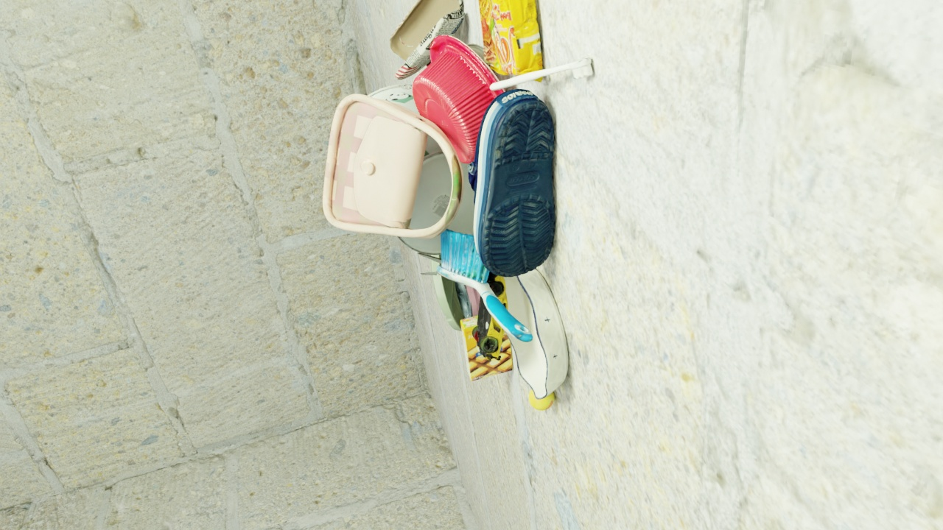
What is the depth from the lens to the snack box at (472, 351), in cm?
128.7
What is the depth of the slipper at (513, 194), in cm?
81.5
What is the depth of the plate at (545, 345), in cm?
99.1
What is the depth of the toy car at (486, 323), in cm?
101.6
